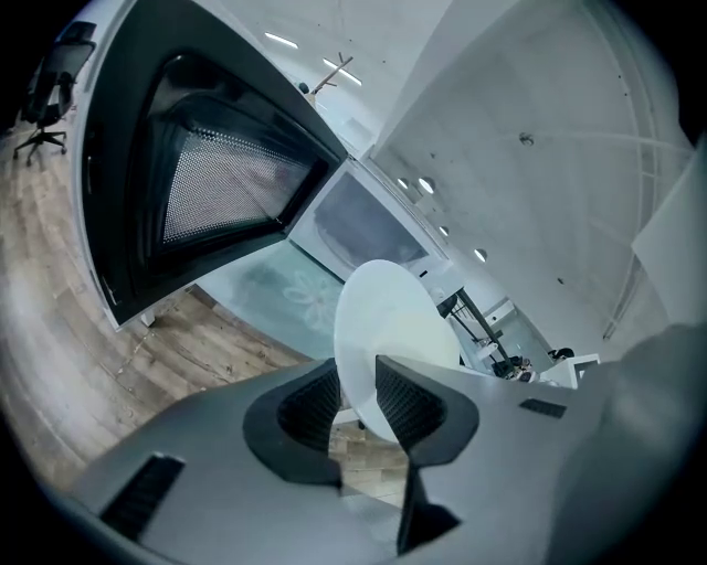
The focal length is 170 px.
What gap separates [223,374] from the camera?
60.7 cm

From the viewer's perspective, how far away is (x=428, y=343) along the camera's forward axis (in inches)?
6.08

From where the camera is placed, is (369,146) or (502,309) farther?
(502,309)

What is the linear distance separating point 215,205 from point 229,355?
87.8cm

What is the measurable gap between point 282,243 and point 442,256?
1.296 feet

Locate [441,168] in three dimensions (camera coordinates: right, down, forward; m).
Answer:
(2.142, -2.766, 3.482)

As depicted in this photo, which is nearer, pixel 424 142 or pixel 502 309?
pixel 424 142

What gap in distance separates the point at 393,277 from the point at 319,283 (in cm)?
26.2

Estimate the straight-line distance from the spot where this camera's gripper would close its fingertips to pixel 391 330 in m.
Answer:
0.04

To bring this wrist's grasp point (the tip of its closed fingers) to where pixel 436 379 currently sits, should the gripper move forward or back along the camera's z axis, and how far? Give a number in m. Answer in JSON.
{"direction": "back", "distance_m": 0.039}

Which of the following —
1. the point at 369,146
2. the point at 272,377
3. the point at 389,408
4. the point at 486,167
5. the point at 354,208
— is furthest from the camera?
the point at 369,146

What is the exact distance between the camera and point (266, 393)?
5.8 centimetres

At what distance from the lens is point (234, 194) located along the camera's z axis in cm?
15.4

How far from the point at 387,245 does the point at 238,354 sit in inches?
35.53

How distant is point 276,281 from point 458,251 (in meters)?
6.81

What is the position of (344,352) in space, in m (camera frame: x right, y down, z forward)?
(-0.008, 0.051, 0.108)

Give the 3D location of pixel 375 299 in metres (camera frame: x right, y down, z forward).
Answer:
(0.016, 0.018, 0.141)

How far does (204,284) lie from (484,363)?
206.8 cm

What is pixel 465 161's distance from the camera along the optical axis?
8.909ft

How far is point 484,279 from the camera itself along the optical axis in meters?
5.14

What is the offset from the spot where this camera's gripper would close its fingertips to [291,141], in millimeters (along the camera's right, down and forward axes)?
(-81, -206, 39)

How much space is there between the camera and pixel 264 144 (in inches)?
5.08

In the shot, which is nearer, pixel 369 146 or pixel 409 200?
pixel 369 146

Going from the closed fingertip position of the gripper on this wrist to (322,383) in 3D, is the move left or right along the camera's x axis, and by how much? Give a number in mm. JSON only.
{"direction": "left", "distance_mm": 27}

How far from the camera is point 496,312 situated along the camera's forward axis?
4860mm

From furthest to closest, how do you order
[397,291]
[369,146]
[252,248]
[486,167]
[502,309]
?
[502,309] > [369,146] > [486,167] > [252,248] > [397,291]

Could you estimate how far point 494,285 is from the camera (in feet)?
16.99
